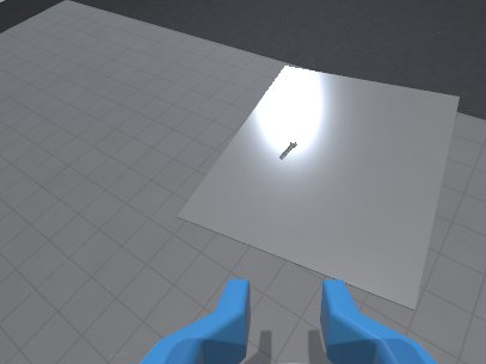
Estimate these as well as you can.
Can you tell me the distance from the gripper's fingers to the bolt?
275 mm.
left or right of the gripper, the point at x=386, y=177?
Right.
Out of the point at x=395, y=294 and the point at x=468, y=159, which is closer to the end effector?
The point at x=395, y=294.
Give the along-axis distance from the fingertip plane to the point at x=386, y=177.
233 mm.
